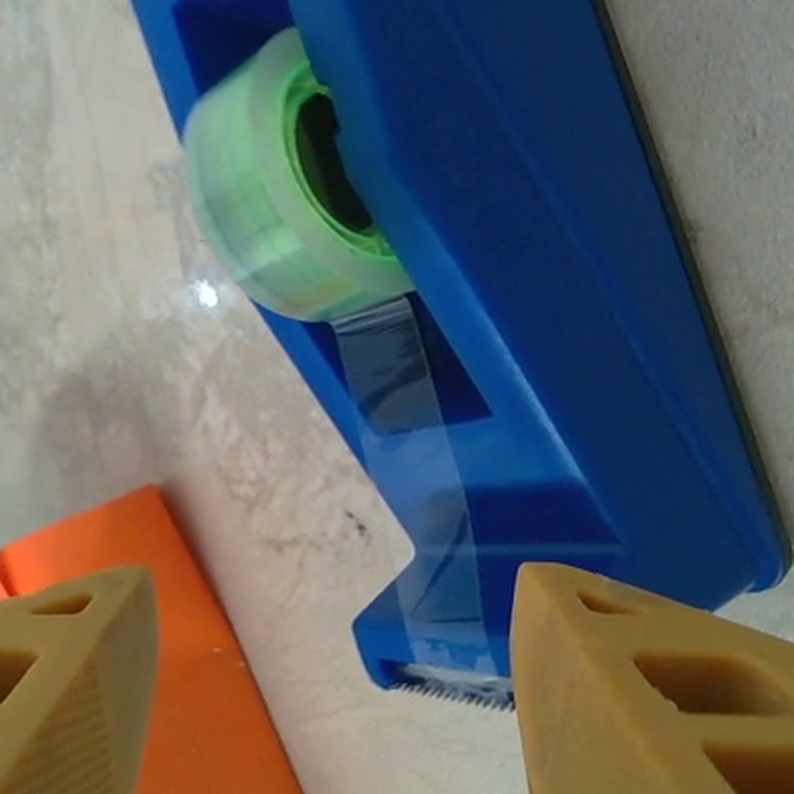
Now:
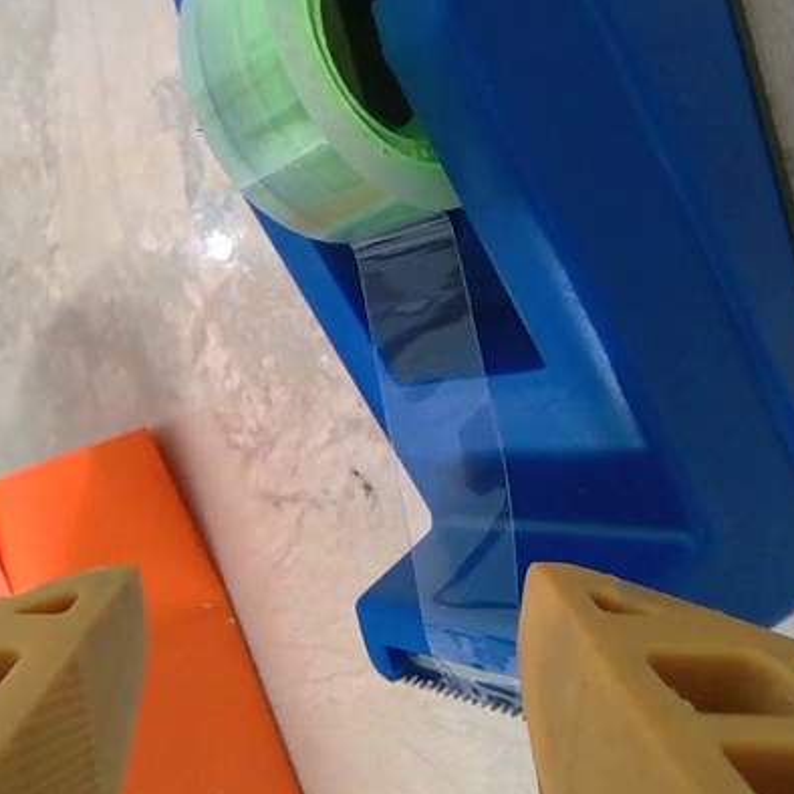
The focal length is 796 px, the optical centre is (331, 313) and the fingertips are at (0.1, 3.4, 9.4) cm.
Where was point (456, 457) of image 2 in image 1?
[428, 494]
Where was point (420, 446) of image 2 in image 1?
[398, 486]
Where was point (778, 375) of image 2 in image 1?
[688, 410]
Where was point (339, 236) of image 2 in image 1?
[319, 317]
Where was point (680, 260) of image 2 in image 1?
[597, 322]
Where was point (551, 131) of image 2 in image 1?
[481, 229]
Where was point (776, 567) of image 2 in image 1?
[698, 571]
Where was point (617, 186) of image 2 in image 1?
[540, 267]
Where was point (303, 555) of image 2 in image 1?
[305, 595]
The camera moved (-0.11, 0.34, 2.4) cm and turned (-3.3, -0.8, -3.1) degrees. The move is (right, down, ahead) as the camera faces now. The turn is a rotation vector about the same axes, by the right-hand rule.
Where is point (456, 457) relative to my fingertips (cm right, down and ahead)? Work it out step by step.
In image 1: (428, 494)
Lens distortion: small
Without the rotation = (428, 494) rotated by (3.3, 0.8, 3.1) degrees = (430, 452)
Shift in x = 430 − 456 = -26 px
Pixels from centre = 430 − 331 = 99 px
Depth = (focal length × move right − pixels from centre × move ahead) ÷ shift = (796 × (-0.11) − 99 × 2.4) ÷ (-26) = (-87.56 − 237.6) ÷ (-26) = -325.16 ÷ (-26) = 12.5 cm
Right of the camera = (x − centre x) × depth ÷ focal length = (456 − 331) × 12.5 ÷ 796 = 2.0 cm
Down from the camera = (y − centre y) × depth ÷ focal length = (457 − 313) × 12.5 ÷ 796 = 2.3 cm
From the fingertips = (right, down, depth) − fingertips = (2.0, 2.3, 12.5) − (0.1, 3.4, 9.4) = (1.9, -1.1, 3.1) cm
Between the fingers? no
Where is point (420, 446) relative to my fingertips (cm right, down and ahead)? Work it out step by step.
In image 1: (398, 486)
Lens distortion: small
Without the rotation = (398, 486) rotated by (3.3, 0.8, 3.1) degrees = (400, 442)
Shift in x = 400 − 420 = -20 px
Pixels from centre = 400 − 331 = 69 px
Depth = (focal length × move right − pixels from centre × move ahead) ÷ shift = (796 × (-0.11) − 69 × 2.4) ÷ (-20) = (-87.56 − 165.6) ÷ (-20) = -253.16 ÷ (-20) = 12.7 cm
Right of the camera = (x − centre x) × depth ÷ focal length = (420 − 331) × 12.7 ÷ 796 = 1.4 cm
Down from the camera = (y − centre y) × depth ÷ focal length = (446 − 313) × 12.7 ÷ 796 = 2.1 cm
From the fingertips = (right, down, depth) − fingertips = (1.4, 2.1, 12.7) − (0.1, 3.4, 9.4) = (1.3, -1.3, 3.3) cm
Between the fingers? no
